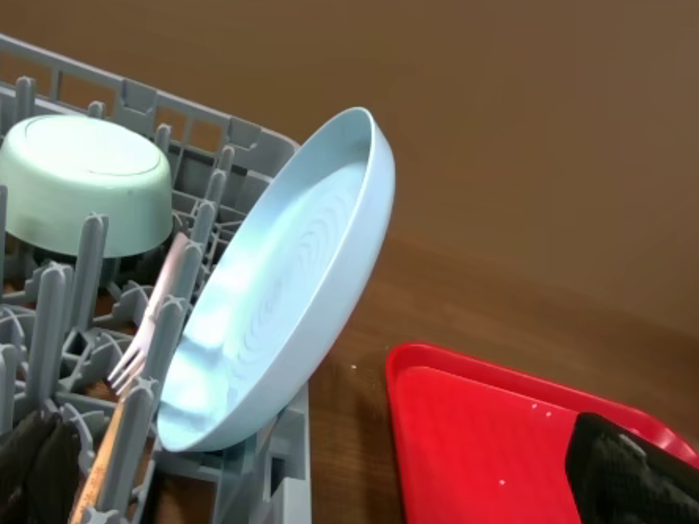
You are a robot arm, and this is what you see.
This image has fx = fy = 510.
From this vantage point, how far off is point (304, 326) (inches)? 6.6
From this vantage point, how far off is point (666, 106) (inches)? 22.9
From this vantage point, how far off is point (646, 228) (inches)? 26.0
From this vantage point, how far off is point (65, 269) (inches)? 8.5
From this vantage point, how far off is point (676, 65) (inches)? 22.1
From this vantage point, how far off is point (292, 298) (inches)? 10.3
